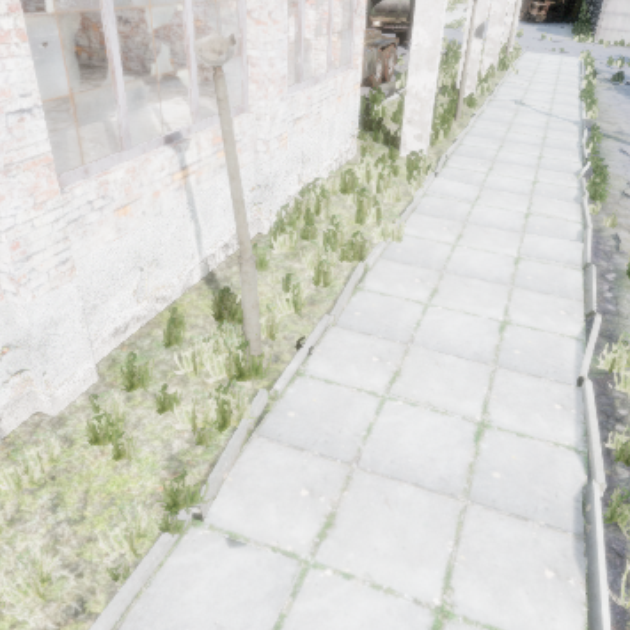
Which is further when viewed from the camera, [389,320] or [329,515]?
[389,320]

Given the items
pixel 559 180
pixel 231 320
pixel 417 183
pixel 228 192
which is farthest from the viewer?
pixel 559 180

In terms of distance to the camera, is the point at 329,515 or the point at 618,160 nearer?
the point at 329,515

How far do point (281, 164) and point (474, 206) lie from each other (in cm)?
389

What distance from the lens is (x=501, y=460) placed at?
518 cm

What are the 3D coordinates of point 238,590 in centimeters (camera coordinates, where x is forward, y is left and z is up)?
(412, 51, -191)

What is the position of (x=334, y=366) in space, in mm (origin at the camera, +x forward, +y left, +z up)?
(6300, -239, -555)

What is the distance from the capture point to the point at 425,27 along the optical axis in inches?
448

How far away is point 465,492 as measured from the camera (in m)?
4.87

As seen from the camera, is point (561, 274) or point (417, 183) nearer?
point (561, 274)

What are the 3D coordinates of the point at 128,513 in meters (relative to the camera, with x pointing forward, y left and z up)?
(4.31, 1.33, -1.43)

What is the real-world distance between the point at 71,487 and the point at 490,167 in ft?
35.2

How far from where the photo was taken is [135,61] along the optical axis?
13594mm

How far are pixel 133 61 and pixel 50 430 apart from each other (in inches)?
432

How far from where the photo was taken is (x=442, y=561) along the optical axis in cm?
433

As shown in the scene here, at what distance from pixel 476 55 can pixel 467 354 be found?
47.3 ft

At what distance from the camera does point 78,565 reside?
4.33 m

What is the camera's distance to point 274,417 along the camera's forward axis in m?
5.61

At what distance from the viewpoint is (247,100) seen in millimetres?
8051

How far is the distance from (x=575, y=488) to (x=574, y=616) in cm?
120

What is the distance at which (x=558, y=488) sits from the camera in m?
4.91

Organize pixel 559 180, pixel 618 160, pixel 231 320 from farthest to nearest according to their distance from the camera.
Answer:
pixel 618 160 > pixel 559 180 > pixel 231 320

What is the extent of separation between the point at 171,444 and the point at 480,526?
2778mm
